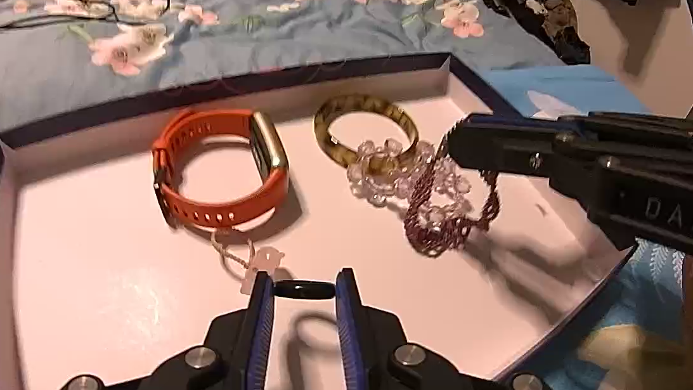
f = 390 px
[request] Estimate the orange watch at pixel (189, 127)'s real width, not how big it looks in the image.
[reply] 6.0 cm
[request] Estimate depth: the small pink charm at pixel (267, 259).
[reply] 16.0 cm
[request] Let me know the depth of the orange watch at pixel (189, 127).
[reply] 19.6 cm
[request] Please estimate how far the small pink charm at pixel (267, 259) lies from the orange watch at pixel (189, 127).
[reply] 8.3 cm
